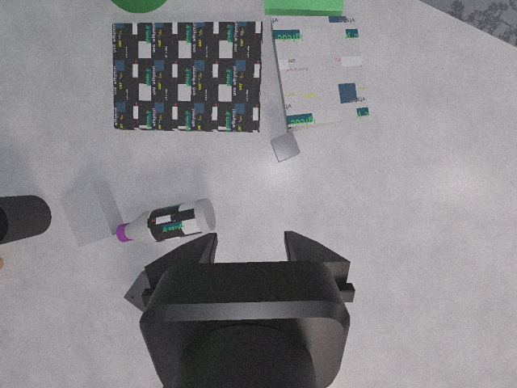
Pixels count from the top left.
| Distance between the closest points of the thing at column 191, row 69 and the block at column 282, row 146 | 2.6 cm |
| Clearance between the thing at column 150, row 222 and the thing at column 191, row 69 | 11.2 cm |
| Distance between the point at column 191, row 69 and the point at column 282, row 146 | 19.6 cm |
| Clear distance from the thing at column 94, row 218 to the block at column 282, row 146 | 29.5 cm |
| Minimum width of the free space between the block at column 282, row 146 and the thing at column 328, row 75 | 0.5 cm |
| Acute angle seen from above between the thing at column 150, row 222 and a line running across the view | 13° |
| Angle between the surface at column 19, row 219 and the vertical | 1° |
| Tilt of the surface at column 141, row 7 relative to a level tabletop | 88° |
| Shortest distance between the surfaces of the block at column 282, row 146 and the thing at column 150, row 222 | 13.0 cm |
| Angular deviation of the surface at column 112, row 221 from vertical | 0° |
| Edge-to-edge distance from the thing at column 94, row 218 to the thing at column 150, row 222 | 1.2 cm |
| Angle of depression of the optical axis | 84° |
